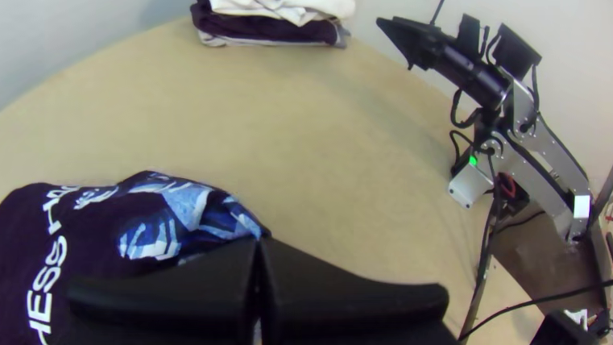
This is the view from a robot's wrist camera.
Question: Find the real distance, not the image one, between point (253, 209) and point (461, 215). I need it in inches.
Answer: The distance separating point (253, 209) and point (461, 215) is roughly 12.7 inches.

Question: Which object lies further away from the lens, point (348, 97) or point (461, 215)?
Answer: Measured from the camera, the farther of point (348, 97) and point (461, 215) is point (348, 97).

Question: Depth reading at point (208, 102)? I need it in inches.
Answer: The picture puts point (208, 102) at a depth of 15.1 inches.

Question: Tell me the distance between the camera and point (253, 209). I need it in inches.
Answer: The depth at point (253, 209) is 12.0 inches.

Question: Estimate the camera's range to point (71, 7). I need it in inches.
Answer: The range from the camera to point (71, 7) is 13.8 inches.

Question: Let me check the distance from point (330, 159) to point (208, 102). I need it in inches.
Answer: Going straight from point (330, 159) to point (208, 102) covers 7.8 inches.

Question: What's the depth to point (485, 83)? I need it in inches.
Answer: The estimated depth of point (485, 83) from the camera is 12.3 inches.

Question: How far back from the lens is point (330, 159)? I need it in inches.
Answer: The distance from the camera to point (330, 159) comes out to 15.0 inches.

